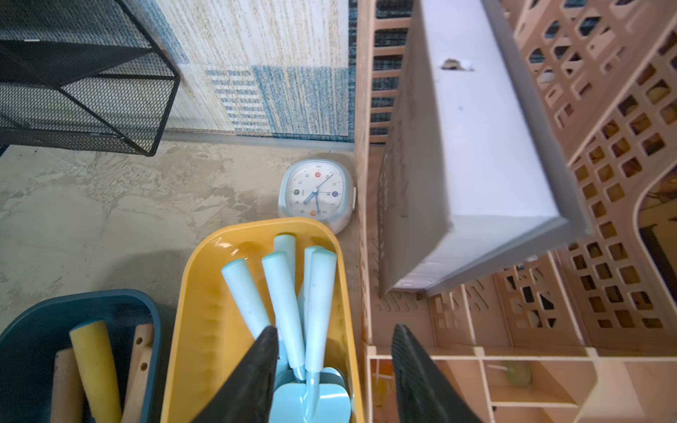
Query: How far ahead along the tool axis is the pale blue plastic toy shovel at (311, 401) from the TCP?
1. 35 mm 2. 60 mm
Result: 2
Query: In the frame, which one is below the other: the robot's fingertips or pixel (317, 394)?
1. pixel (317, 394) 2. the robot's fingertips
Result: 1
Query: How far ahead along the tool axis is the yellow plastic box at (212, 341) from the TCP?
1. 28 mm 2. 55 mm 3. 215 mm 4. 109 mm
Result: 4
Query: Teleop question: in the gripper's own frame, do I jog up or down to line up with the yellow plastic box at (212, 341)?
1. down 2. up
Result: 1
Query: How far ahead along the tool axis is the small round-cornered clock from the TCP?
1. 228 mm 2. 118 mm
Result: 1
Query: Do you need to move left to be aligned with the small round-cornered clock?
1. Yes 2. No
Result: 1
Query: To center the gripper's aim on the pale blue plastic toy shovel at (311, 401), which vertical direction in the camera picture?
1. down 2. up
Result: 1
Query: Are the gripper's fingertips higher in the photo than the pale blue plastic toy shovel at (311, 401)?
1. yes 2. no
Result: 1
